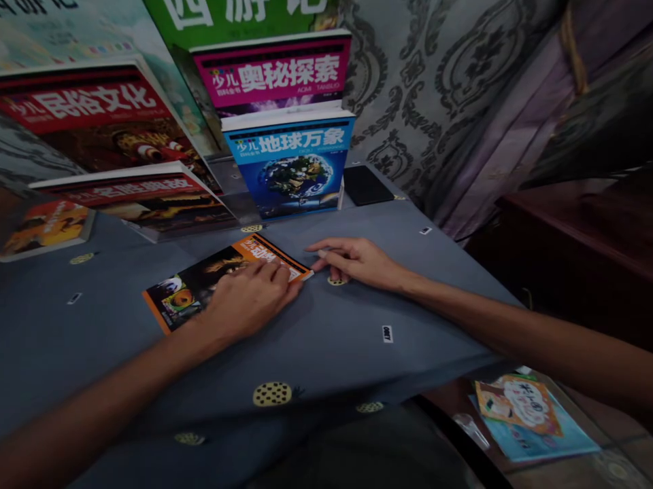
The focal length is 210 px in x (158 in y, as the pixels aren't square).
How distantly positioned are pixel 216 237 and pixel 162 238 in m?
0.112

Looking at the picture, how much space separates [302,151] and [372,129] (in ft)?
1.581

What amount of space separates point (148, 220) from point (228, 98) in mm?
261

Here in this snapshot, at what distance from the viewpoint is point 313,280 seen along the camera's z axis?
31.1 centimetres

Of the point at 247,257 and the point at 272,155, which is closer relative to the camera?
the point at 272,155

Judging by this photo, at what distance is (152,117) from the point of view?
20.7cm

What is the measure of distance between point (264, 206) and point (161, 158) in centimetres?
16.3

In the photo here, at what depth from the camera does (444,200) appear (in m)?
0.948

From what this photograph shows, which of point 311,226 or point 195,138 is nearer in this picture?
point 195,138

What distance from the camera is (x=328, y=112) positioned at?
0.822ft

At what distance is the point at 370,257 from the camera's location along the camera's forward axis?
10.26 inches

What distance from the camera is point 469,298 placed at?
0.810ft

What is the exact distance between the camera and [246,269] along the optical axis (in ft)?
0.822

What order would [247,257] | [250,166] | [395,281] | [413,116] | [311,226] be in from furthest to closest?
[413,116]
[311,226]
[247,257]
[250,166]
[395,281]

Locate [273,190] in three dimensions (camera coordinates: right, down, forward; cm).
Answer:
(-8.4, -11.0, 32.6)

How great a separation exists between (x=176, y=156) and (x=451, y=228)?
1.078m

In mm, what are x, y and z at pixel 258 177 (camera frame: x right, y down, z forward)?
(-98, -125, 291)

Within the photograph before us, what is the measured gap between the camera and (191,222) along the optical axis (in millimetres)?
350

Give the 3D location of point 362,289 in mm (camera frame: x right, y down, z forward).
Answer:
(46, 84, 306)

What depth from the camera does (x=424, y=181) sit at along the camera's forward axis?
3.034ft

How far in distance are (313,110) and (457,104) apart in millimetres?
630

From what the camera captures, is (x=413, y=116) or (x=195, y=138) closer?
(x=195, y=138)

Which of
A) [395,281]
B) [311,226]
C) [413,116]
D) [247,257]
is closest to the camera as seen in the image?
[395,281]
